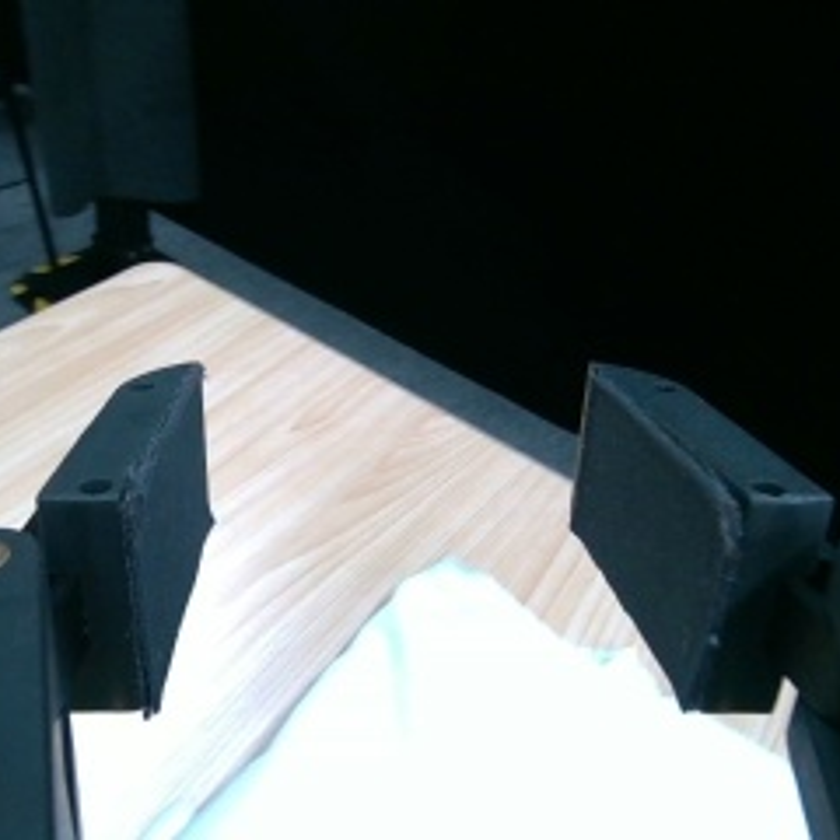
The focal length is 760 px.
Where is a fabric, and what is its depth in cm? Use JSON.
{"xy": [106, 43], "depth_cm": 124.6}
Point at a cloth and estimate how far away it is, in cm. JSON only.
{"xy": [474, 729], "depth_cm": 32.2}
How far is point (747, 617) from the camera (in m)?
0.077
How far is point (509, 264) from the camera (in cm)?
105.6
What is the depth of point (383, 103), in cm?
106.6
